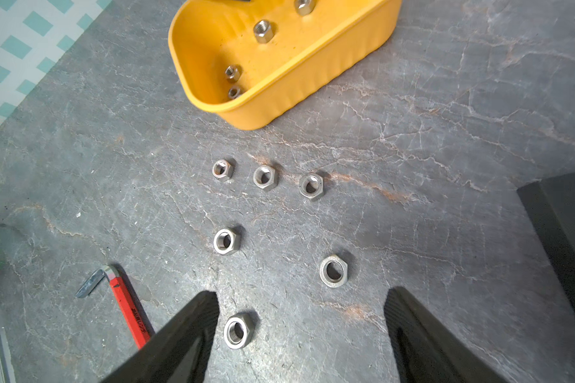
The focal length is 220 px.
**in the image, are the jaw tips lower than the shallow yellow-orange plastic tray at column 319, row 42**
yes

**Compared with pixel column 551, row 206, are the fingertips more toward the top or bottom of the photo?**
bottom

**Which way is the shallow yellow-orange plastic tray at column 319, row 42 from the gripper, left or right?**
right

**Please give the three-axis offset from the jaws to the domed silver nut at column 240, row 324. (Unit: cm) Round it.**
6 cm left; 11 cm down; 6 cm forward

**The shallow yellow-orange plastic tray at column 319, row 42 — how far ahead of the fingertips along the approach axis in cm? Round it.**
16 cm

